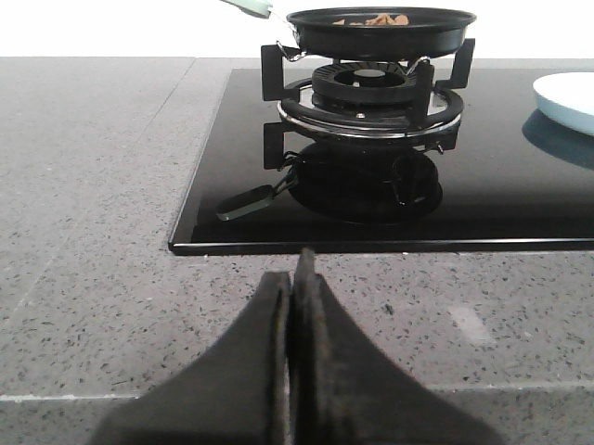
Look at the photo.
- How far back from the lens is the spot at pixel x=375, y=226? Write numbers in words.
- twenty-six centimetres
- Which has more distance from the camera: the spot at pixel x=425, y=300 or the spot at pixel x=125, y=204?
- the spot at pixel x=125, y=204
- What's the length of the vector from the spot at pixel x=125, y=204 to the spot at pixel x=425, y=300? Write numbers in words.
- nineteen centimetres
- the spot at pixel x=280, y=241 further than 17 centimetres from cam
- yes
